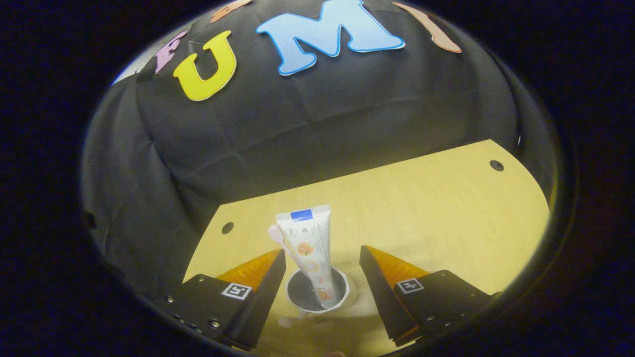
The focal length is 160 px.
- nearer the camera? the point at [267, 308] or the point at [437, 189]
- The point at [267, 308].
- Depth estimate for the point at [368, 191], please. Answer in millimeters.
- 399 mm.
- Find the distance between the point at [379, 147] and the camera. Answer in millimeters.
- 421 mm.
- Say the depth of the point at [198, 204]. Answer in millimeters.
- 648 mm.
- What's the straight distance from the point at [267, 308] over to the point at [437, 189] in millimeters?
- 391 mm.
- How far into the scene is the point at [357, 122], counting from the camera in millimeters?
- 386 mm.
